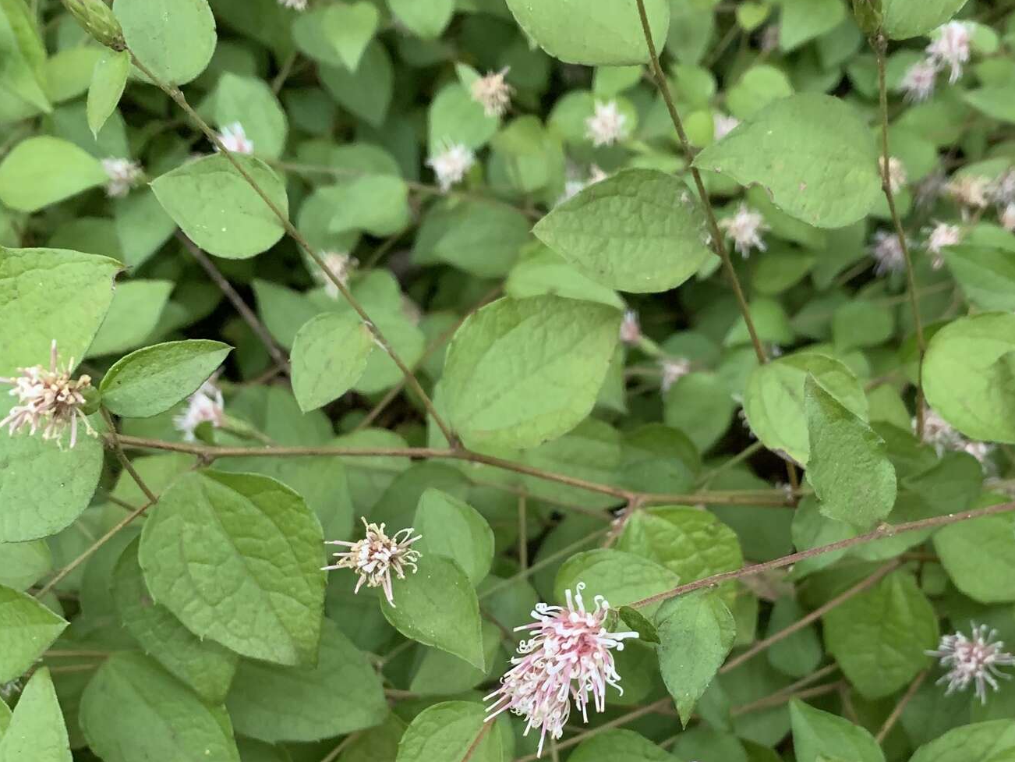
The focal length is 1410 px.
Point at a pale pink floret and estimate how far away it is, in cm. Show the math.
Location: (561, 665)
Endpoints: (526, 732), (606, 601)
Apparent size = sqrt((606 - 526)**2 + (732 - 601)**2) = 153 px
Actual size ~ 2.1 cm
Depth = focal length * actual size / apparent size = 1410 * 2.1 / 153 = 19.4 cm
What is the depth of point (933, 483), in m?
0.25
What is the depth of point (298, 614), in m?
0.21
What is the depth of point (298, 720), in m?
0.24
